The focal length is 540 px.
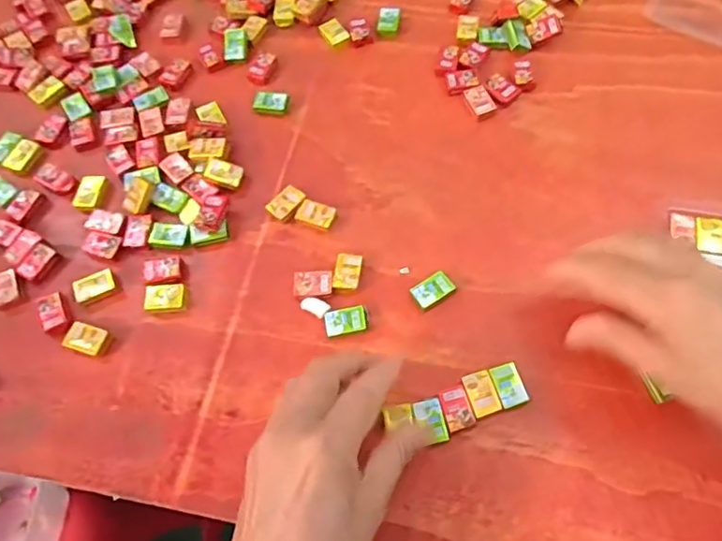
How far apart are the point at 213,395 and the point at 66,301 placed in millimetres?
121

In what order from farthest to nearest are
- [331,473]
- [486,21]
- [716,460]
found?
[486,21] → [716,460] → [331,473]

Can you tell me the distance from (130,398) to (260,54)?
279 millimetres

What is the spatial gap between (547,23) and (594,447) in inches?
12.47

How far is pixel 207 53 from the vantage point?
17.67 inches

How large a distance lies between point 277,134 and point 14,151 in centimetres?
19.8

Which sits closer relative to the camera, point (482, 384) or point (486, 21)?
point (482, 384)

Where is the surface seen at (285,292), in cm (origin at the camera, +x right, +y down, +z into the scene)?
(-5.0, 1.5, 36.7)

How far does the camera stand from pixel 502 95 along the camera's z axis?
406mm

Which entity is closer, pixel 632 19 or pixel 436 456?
pixel 436 456

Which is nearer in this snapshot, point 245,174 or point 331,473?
point 331,473

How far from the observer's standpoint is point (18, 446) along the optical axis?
1.139 feet

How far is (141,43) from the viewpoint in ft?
1.518

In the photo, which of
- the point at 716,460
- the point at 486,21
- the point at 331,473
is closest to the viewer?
the point at 331,473

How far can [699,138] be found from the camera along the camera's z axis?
15.01 inches

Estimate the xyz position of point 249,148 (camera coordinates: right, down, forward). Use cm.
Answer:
(-8.3, -9.1, 41.3)

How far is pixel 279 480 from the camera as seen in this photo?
241mm

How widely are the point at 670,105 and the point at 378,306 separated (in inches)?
10.55

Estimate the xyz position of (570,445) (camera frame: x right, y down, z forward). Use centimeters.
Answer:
(12.1, 10.1, 30.8)

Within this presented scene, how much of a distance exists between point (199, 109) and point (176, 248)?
116 mm

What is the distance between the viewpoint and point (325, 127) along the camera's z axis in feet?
1.369

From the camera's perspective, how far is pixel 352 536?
248 mm

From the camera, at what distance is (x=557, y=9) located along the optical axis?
0.435 m
